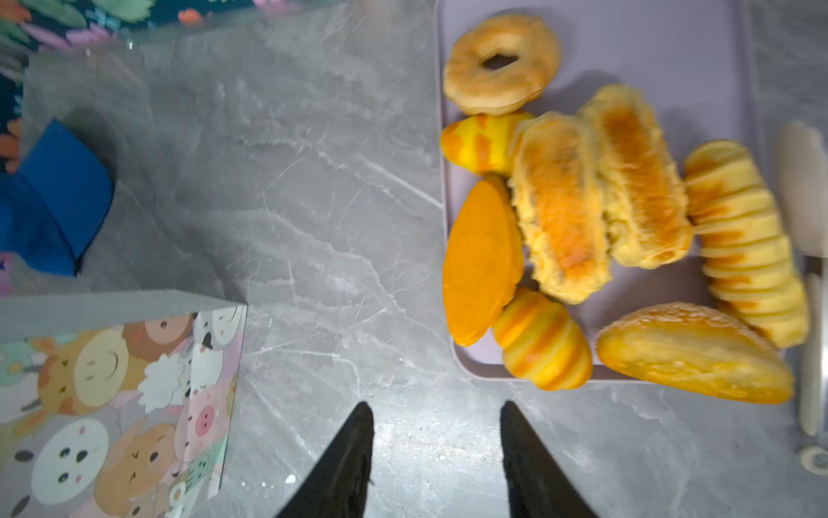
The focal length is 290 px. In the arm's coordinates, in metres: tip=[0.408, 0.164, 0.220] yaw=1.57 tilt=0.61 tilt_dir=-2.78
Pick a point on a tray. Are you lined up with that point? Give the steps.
Tray: at (674, 49)
Going straight down, the gripper lands at: (473, 333)
Offset right in the picture ~ 0.186 m
Offset up in the picture ~ 0.241 m
Picture right, in the arm's axes = (cos(yaw), sin(yaw)) = (cos(1.57), sin(1.57)) = (0.001, 1.000)
Picture up, in the arm's axes = (-sin(yaw), cos(yaw)) = (-1.000, 0.001)
Move = offset right * picture right + offset up * picture up = 0.186 * (0.001, 1.000) + 0.241 * (-1.000, 0.001) = (-0.241, 0.186) m
Target = tip + move = (0.408, 0.164) + (-0.241, 0.186) = (0.167, 0.350) m
Length of the move = sqrt((-0.241)**2 + 0.186**2) = 0.304 m
Lined up (within 0.02 m)? 0.304 >= 0.02, so no
